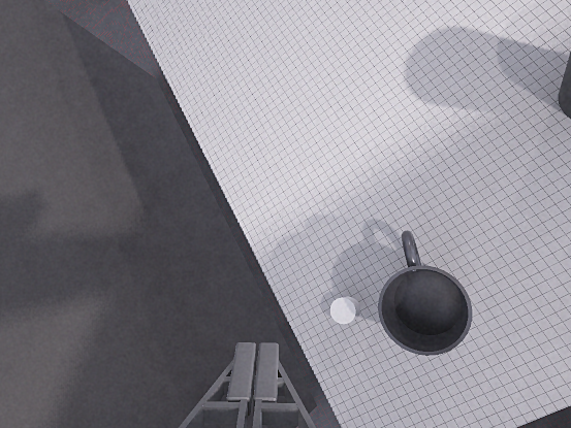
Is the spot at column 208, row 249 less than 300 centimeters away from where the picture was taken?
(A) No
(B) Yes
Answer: (B) Yes
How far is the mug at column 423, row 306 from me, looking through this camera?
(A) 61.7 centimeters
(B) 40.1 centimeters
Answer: (B) 40.1 centimeters
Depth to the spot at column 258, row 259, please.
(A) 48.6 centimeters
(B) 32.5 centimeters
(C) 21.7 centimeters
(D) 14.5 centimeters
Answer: (A) 48.6 centimeters
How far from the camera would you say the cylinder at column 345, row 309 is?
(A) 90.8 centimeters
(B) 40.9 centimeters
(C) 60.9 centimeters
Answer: (B) 40.9 centimeters
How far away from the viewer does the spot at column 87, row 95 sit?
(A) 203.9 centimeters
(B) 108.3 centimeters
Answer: (B) 108.3 centimeters
